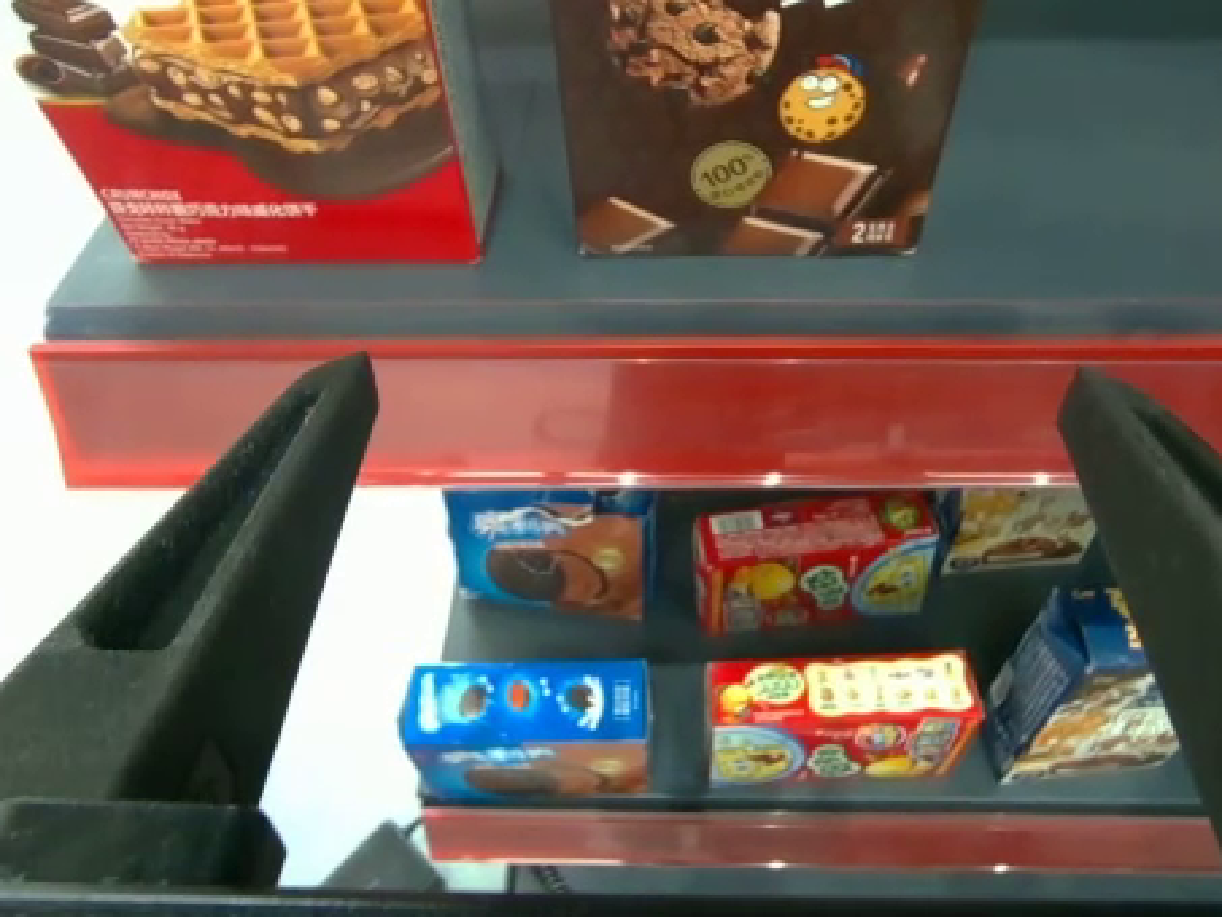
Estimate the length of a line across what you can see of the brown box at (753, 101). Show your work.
Real size ≈ 9.0 cm
Edges: (565, 101), (953, 101)
Size in pixels = 953 − 565 = 388 px
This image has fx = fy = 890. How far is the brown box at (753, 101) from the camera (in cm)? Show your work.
Distance = focal length × real size ÷ size in pixels = 890 × 9.0 ÷ 388 = 20.6 cm
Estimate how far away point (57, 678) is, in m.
0.074
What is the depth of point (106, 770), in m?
0.067
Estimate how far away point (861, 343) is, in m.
0.224
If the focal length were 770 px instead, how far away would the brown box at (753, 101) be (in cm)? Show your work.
Distance = focal length × real size ÷ size in pixels = 770 × 9.0 ÷ 388 = 17.9 cm
